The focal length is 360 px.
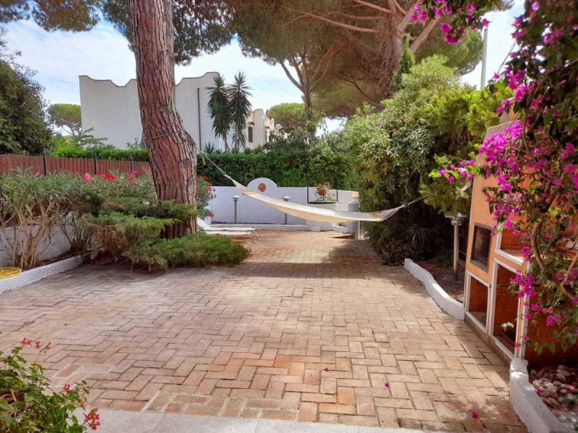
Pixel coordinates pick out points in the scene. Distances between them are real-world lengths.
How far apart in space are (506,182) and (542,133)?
0.95ft

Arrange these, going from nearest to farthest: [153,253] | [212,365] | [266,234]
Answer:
[212,365] < [153,253] < [266,234]

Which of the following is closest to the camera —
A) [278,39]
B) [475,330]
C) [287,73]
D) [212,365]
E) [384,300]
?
[212,365]

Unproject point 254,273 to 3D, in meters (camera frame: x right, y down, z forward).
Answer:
(-0.45, 0.74, 4.66)

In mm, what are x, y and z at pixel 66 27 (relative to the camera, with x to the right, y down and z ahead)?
(-5470, -4670, 8844)

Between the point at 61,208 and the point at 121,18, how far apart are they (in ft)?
24.3

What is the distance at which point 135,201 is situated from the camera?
15.9 ft

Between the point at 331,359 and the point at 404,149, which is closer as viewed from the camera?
the point at 331,359

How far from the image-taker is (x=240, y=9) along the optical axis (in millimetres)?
9609

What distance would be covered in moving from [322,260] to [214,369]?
3.56m

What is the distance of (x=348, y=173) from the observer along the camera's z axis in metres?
10.2

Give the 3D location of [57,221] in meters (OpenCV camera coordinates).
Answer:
(-2.93, 0.07, 4.55)

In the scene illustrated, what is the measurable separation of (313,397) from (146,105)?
450 centimetres

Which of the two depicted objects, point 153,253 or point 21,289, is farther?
point 153,253

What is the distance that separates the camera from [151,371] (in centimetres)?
212

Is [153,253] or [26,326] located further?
[153,253]

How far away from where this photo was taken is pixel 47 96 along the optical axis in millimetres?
9180

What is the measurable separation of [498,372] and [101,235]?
4.26 metres

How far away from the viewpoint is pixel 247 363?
2238 millimetres

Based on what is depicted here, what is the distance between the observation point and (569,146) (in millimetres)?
1211

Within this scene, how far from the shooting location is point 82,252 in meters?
5.09

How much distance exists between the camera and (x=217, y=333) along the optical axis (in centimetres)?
270

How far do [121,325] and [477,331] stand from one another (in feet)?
8.99
